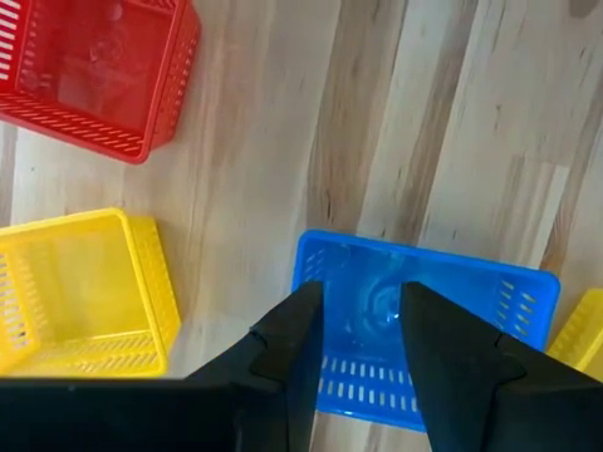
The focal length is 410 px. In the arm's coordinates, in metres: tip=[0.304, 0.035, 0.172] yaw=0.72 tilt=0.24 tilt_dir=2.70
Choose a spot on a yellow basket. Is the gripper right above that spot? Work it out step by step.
Yellow basket: at (50, 289)
Going straight down, the gripper lands at: (372, 223)
Offset right in the picture ≈ -0.256 m
Offset up in the picture ≈ -0.055 m
Picture right, in the arm's axes = (cos(yaw), sin(yaw)) = (cos(0.72), sin(0.72)) = (0.752, 0.659)
Picture up, in the arm's axes = (-sin(yaw), cos(yaw)) = (-0.659, 0.752)
Move = offset right × picture right + offset up × picture up = -0.256 × (0.752, 0.659) + (-0.055) × (-0.659, 0.752) = (-0.156, -0.210) m
Target = tip + move = (0.304, 0.035) + (-0.156, -0.210) = (0.148, -0.175) m
Length of the move = √((-0.156)² + (-0.210)²) = 0.262 m
Lined up (within 0.02 m)? 0.262 ≥ 0.02, so no
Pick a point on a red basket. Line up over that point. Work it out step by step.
Red basket: at (68, 67)
Going straight down, the gripper lands at: (372, 223)
Offset right in the picture ≈ -0.220 m
Offset up in the picture ≈ 0.113 m
Picture right, in the arm's axes = (cos(yaw), sin(yaw)) = (cos(0.72), sin(0.72)) = (0.752, 0.659)
Picture up, in the arm's axes = (-sin(yaw), cos(yaw)) = (-0.659, 0.752)
Move = offset right × picture right + offset up × picture up = -0.220 × (0.752, 0.659) + 0.113 × (-0.659, 0.752) = (-0.240, -0.060) m
Target = tip + move = (0.304, 0.035) + (-0.240, -0.060) = (0.064, -0.025) m
Length of the move = √((-0.240)² + (-0.060)²) = 0.247 m
Already lined up (within 0.02 m)? 0.247 ≥ 0.02, so no
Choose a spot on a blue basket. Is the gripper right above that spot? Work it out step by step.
Blue basket: at (363, 268)
Going straight down, the gripper lands at: (372, 223)
Offset right in the picture ≈ -0.006 m
Offset up in the picture ≈ -0.034 m
Picture right, in the arm's axes = (cos(yaw), sin(yaw)) = (cos(0.72), sin(0.72)) = (0.752, 0.659)
Picture up, in the arm's axes = (-sin(yaw), cos(yaw)) = (-0.659, 0.752)
Move = offset right × picture right + offset up × picture up = -0.006 × (0.752, 0.659) + (-0.034) × (-0.659, 0.752) = (0.018, -0.030) m
Target = tip + move = (0.304, 0.035) + (0.018, -0.030) = (0.322, 0.005) m
Length of the move = √(0.018² + (-0.030)²) = 0.035 m
Lined up (within 0.02 m)? 0.035 ≥ 0.02, so no
